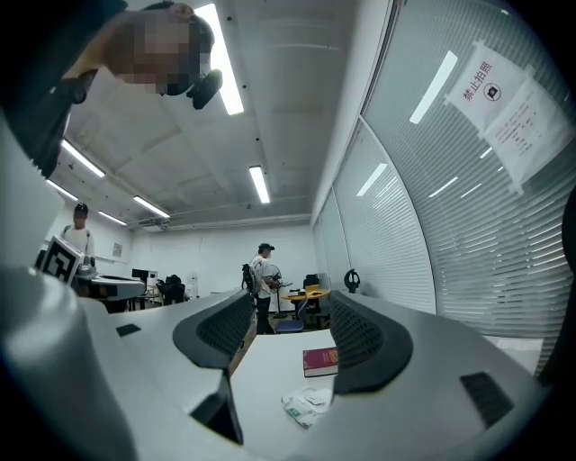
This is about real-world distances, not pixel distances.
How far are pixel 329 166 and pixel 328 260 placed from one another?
1.771m

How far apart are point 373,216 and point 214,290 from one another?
4527 millimetres

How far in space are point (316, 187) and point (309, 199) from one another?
1176mm

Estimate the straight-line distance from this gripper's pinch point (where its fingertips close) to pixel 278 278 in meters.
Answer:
3.771

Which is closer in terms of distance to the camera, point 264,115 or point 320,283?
point 264,115

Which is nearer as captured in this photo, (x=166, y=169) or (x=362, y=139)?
(x=362, y=139)

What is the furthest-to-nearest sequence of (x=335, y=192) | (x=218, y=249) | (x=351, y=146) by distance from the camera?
(x=218, y=249), (x=335, y=192), (x=351, y=146)

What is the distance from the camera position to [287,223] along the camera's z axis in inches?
174.76

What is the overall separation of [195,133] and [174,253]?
418.9 centimetres

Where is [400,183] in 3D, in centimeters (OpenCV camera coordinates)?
(71.2, -26.9, 69.7)

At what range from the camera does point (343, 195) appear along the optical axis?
65.34 inches

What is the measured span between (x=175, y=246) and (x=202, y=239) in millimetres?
1236

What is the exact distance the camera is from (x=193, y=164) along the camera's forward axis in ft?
9.191

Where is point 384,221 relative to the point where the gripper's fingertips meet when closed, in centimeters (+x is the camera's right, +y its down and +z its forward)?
(74.9, -8.1, 80.4)

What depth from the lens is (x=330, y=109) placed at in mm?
1507

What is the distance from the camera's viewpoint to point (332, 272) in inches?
92.52

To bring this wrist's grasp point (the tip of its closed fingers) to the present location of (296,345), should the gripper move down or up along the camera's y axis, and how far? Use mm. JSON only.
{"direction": "down", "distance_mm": 622}

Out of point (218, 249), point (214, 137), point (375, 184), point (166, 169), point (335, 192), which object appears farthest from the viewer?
point (218, 249)

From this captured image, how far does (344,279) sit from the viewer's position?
125.1 cm

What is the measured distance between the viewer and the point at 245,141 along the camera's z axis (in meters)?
2.538

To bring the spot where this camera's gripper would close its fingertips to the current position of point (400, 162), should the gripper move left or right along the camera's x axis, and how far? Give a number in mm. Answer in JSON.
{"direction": "right", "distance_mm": 716}

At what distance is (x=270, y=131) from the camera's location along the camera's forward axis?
234.1 centimetres

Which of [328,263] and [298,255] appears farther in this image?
[298,255]

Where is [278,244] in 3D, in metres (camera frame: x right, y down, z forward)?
(-0.286, 0.589, 4.209)

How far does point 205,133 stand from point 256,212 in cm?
270.4

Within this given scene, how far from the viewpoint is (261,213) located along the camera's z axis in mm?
4382

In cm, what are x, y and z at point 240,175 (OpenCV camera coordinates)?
(-127.3, -137.2, 345.8)
